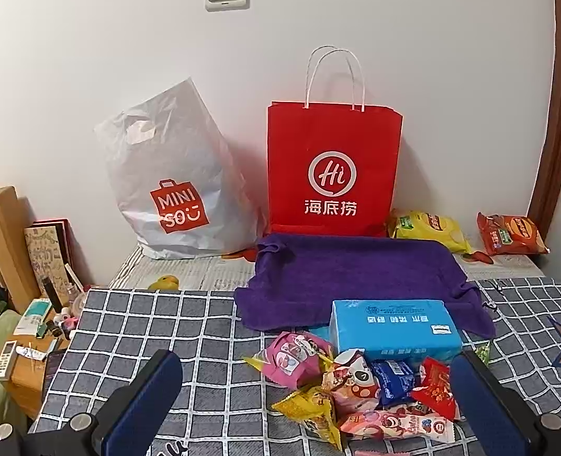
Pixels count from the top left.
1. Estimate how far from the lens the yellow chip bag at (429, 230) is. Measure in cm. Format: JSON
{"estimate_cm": 61.4}
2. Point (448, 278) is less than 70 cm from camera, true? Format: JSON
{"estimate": true}
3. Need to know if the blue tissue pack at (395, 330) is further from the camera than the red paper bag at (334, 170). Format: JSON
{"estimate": false}
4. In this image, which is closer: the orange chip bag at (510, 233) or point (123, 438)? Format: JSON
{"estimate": "point (123, 438)"}
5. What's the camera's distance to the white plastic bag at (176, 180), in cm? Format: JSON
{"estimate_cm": 51.7}
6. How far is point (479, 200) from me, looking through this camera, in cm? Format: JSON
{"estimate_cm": 68.7}
